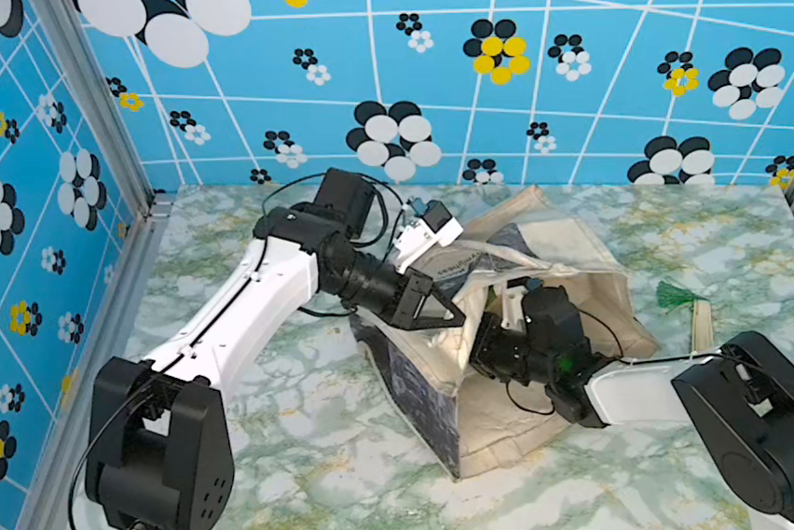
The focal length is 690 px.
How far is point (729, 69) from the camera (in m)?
1.07
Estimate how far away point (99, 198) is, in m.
1.14
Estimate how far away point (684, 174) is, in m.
1.23
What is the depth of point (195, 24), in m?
1.01
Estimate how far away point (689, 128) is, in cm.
116.1
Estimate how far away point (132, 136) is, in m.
1.16
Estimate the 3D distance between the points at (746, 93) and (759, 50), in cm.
7.6
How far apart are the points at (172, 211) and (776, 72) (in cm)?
102.7
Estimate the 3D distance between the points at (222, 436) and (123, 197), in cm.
85.1
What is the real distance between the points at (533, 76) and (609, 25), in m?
0.14
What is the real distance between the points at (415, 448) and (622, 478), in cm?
27.7
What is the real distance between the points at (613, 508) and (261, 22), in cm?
83.3
